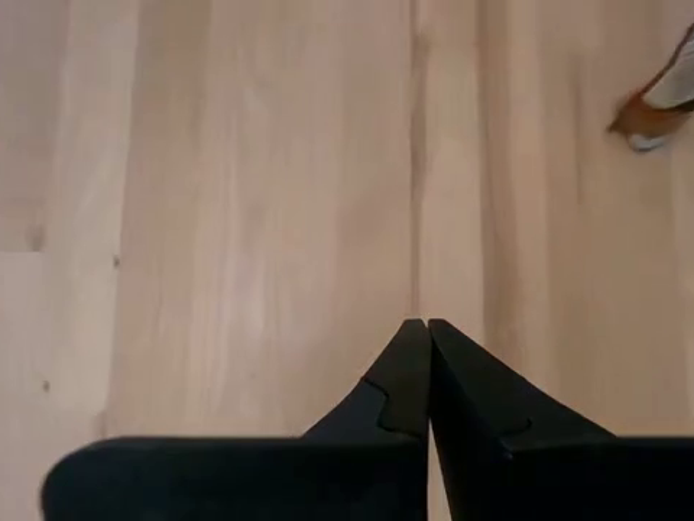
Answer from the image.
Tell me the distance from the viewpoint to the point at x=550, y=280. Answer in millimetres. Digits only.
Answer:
310
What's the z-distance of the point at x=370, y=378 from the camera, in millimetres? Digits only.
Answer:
74
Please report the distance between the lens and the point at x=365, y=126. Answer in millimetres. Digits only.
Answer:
324
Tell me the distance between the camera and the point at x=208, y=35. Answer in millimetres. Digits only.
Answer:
331
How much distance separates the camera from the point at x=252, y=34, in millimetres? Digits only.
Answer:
332
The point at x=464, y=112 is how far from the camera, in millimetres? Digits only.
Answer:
327
